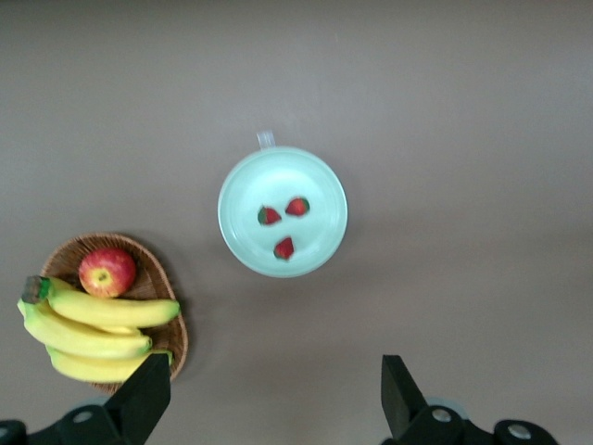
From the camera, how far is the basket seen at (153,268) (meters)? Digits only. 0.567
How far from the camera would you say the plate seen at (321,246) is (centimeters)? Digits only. 57.2
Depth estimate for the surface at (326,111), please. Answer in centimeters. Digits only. 55.1
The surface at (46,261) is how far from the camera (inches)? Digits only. 21.8
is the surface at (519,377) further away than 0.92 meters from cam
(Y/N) N
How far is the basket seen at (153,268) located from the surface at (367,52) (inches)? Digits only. 18.5
